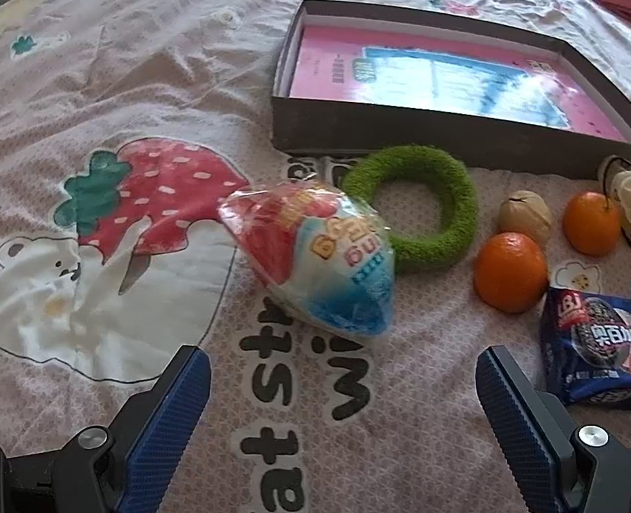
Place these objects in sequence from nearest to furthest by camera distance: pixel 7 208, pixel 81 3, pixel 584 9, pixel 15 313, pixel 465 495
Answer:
pixel 465 495 < pixel 15 313 < pixel 7 208 < pixel 81 3 < pixel 584 9

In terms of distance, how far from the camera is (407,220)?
0.217 m

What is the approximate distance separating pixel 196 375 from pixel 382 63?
0.315 meters

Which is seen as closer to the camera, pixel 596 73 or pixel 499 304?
pixel 499 304

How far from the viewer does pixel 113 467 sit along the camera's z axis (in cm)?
6.7

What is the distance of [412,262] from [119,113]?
226mm

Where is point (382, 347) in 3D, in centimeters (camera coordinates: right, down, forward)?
(2.8, 3.9, 17.1)

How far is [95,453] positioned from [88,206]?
0.180 meters

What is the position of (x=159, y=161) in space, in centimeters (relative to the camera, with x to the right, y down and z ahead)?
(-9.0, -5.3, 22.3)

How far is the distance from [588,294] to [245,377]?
15.6cm

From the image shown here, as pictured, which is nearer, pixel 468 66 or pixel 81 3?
pixel 468 66

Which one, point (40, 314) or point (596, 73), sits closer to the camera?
point (40, 314)

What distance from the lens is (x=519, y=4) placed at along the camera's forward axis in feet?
1.761

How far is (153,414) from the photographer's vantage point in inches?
3.26

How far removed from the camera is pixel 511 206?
20.3 cm

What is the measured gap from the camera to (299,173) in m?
0.230

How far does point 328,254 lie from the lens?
0.145 m

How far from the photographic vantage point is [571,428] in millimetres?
71

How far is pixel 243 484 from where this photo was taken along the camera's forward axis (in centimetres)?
14.0

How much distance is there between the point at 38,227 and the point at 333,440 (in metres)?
0.188

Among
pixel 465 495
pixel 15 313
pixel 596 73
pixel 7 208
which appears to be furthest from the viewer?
pixel 596 73

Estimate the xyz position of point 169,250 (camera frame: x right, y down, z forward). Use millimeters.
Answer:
(-70, -3, 192)

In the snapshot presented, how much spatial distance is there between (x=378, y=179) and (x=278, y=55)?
7.39 inches
